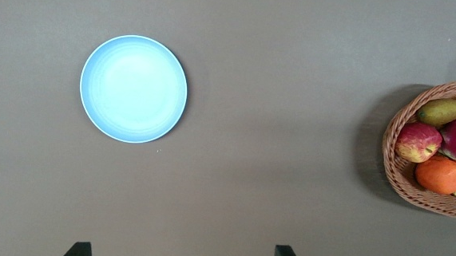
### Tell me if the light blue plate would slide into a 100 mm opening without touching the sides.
No

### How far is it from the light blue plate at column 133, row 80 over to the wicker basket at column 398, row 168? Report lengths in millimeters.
~551 mm

